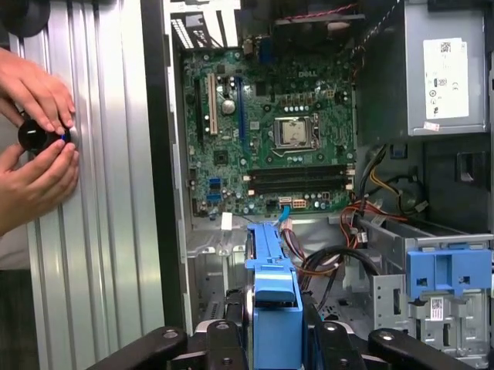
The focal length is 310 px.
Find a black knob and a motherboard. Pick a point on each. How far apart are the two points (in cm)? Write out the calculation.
Black knob: at (35, 139), depth ≈ 41.9 cm
Motherboard: at (270, 122), depth ≈ 44.7 cm
Difference across the image ≈ 33.0 cm
Depth difference = 44.7 − 41.9 = 2.8 cm
Straight-line distance = √(difference across the image² + depth difference²) = √(33.0² + 2.8²) = 33.1 cm
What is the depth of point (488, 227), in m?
0.324
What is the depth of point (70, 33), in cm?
46.2
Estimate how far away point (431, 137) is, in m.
0.323
